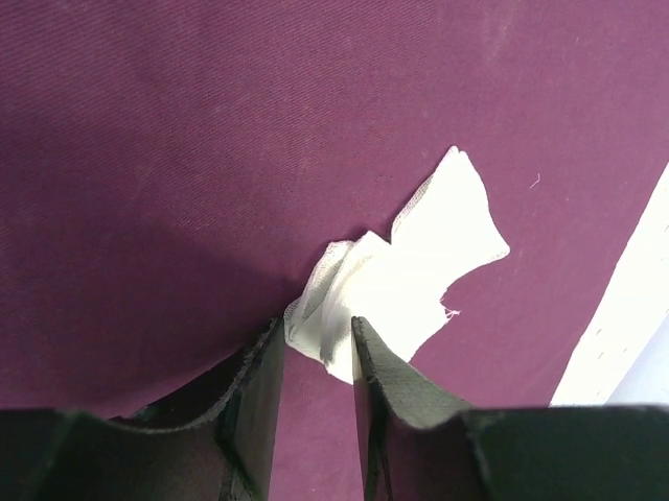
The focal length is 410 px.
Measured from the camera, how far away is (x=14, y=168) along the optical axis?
8.1 cm

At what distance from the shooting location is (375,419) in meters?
0.07

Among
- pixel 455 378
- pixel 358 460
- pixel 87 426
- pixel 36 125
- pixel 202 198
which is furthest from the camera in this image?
pixel 455 378

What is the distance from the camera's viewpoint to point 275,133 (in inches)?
4.38

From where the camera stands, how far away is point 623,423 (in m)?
0.03

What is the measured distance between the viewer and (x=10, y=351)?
96 mm

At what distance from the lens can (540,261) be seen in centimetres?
25.8

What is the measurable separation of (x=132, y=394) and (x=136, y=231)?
54 millimetres

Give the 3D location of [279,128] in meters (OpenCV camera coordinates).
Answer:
(-0.017, -0.034, 0.111)

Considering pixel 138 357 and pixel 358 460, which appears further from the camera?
pixel 358 460

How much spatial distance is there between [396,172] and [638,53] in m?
0.17

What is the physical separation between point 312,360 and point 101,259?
92mm

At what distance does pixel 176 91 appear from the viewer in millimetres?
92

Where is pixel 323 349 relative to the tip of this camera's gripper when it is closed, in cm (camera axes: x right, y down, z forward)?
(0.2, 1.1, 0.2)

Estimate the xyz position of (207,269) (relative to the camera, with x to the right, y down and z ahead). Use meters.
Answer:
(-0.039, 0.005, 0.118)

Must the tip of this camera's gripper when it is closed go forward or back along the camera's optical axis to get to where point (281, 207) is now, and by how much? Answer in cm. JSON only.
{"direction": "back", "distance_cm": 2.5}

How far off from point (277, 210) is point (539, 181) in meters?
0.15

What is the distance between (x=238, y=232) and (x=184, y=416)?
6.2cm

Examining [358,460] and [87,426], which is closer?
[87,426]

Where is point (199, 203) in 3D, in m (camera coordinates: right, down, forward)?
(-0.038, -0.013, 0.107)

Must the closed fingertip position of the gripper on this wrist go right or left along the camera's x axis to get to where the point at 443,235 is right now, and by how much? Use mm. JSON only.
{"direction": "right", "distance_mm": 51}

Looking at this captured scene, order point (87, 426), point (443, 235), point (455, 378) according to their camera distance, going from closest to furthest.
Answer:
point (87, 426)
point (443, 235)
point (455, 378)

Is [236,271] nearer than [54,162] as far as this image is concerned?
No

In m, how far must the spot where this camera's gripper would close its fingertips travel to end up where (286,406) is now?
0.05

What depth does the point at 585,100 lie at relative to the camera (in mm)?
200

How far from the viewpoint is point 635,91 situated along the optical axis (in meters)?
0.23
